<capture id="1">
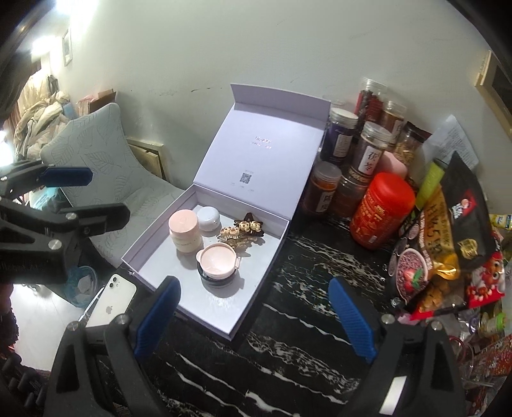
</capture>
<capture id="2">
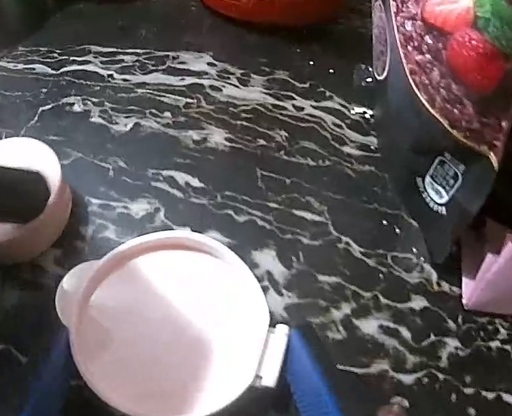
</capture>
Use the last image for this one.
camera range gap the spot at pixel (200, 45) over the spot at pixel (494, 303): 7.9 centimeters
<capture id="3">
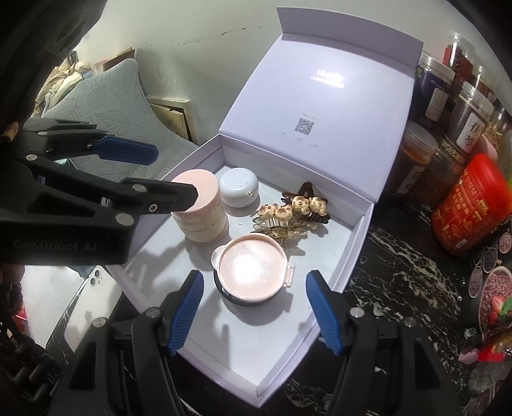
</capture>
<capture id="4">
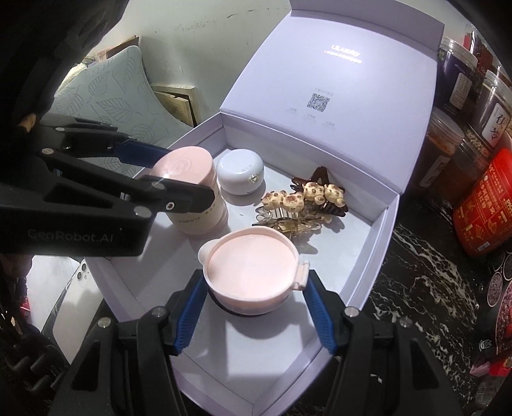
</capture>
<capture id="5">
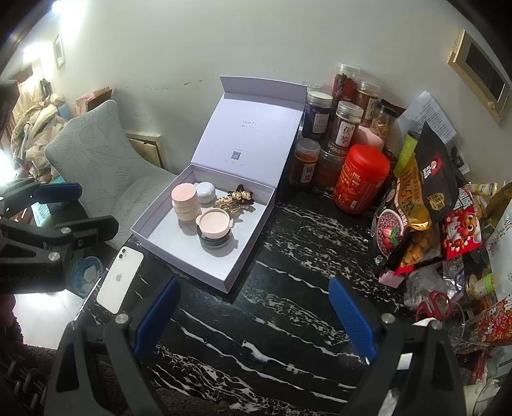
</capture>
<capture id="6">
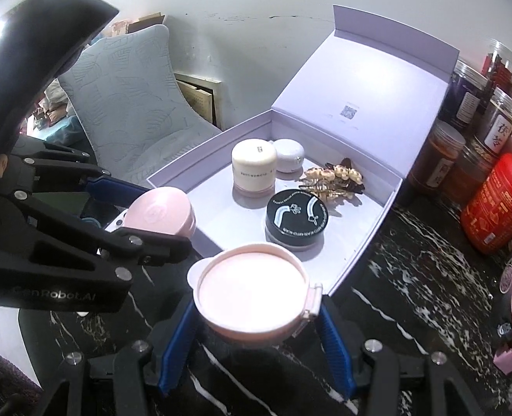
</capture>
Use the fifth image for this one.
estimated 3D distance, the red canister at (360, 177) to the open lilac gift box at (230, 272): 31.5 centimeters
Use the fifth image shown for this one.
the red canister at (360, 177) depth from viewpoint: 36.2 centimeters
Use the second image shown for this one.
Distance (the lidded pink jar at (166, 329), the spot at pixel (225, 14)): 19.6 centimeters
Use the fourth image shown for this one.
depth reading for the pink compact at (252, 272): 11.6 centimeters
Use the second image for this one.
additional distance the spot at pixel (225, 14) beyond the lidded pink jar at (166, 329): 12.4 centimeters
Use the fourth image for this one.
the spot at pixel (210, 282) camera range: 10.9 centimeters
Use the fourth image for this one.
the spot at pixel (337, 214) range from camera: 18.1 centimeters
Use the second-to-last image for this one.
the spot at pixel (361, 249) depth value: 39.1 centimeters
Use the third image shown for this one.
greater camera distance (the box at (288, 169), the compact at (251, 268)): the box
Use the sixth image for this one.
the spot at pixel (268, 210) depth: 25.2 centimeters
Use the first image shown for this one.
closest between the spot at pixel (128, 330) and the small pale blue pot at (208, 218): the spot at pixel (128, 330)
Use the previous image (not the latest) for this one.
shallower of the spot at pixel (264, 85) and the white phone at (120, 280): the white phone at (120, 280)
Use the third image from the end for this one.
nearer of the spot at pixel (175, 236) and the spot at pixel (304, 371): the spot at pixel (304, 371)
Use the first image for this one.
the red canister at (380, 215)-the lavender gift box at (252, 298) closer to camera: the lavender gift box
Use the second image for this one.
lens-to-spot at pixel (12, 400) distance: 7.2 centimeters
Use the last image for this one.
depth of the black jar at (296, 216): 24.7 centimeters
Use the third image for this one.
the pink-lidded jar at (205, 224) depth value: 18.5 centimeters
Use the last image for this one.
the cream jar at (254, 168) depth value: 26.3 centimeters
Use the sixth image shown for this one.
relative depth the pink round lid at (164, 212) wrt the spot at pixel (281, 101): -20.1 centimeters
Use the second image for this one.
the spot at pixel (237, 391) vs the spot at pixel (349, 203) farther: the spot at pixel (349, 203)
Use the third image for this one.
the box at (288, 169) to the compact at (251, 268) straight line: 13.3 centimeters
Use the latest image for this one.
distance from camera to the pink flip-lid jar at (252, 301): 10.9 centimeters
